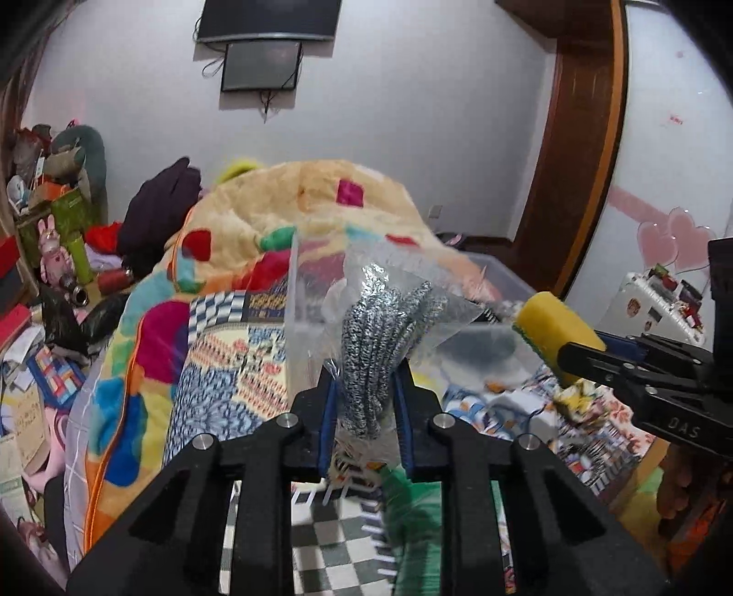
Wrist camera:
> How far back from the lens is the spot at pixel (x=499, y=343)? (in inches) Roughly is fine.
Maybe 8 inches.
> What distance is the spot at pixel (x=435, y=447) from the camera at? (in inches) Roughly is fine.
Approximately 3 inches.
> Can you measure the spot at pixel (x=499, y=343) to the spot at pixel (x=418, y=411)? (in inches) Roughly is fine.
About 6 inches.
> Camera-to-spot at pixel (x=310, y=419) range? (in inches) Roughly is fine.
I'd say 3 inches.
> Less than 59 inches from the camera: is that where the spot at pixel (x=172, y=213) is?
Yes.
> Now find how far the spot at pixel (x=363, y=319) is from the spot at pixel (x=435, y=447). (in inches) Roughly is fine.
Around 2 inches, point to point.
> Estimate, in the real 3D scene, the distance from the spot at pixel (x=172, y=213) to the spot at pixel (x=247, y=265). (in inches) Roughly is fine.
Best guess: 13 inches.
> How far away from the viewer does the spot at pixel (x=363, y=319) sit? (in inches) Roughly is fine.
4 inches from the camera.
